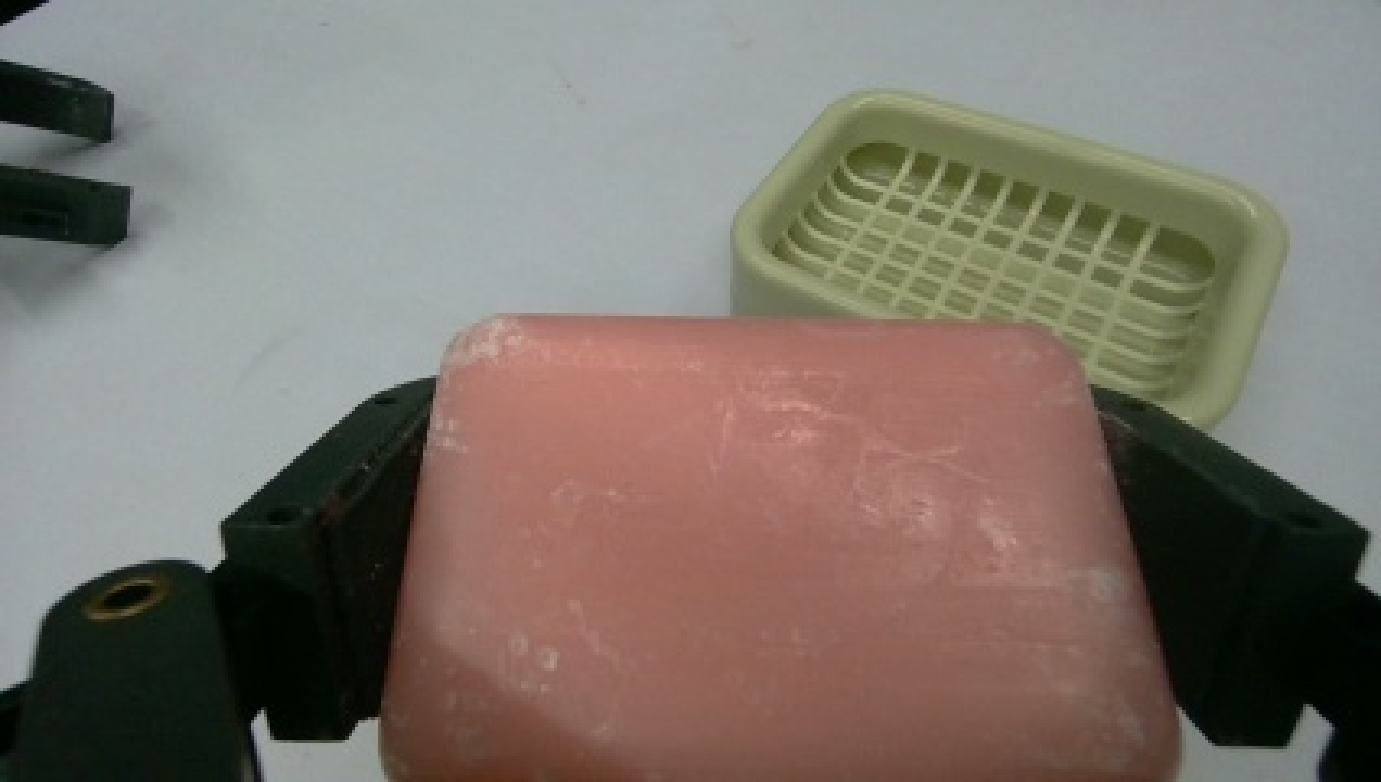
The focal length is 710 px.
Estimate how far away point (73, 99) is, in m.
0.290
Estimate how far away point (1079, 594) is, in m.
0.064
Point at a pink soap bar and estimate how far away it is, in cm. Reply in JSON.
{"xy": [773, 571], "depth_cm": 6.5}
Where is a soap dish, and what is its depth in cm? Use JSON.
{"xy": [936, 210], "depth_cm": 20.6}
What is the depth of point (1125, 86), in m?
0.250
